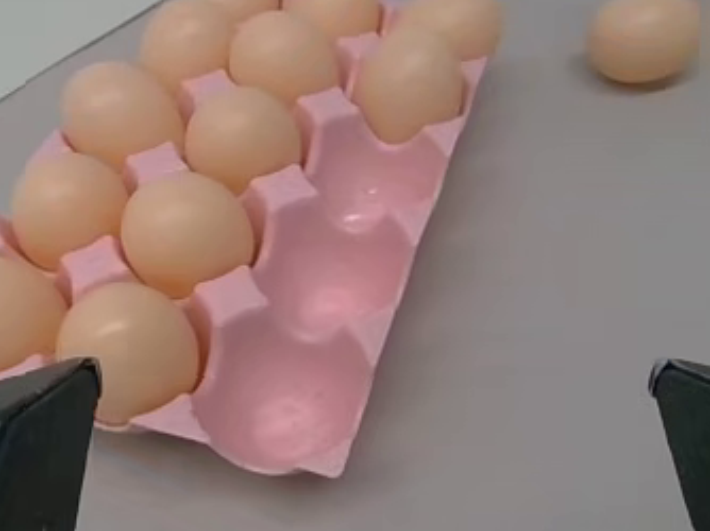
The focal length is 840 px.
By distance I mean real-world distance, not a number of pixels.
Query: Please compute the straight-line distance between point (113,149) and point (349,410). No need to be exact.
Result: 12 centimetres
Query: Please compute the straight-line distance between point (341,260) and point (103,296). No need to be exact.
Result: 8 centimetres
Query: Please compute the straight-line distance between point (128,313) and point (232,338). No need to be exact.
Result: 3 centimetres
Query: Need the closer of point (232,338) and point (706,98) to the camera.
Result: point (232,338)
Query: distance from camera to point (113,149)? No need to be exact.
Result: 27 centimetres
Query: From where the camera sits, does point (341,260) lie nearer than point (349,410)? (yes/no)
Result: no
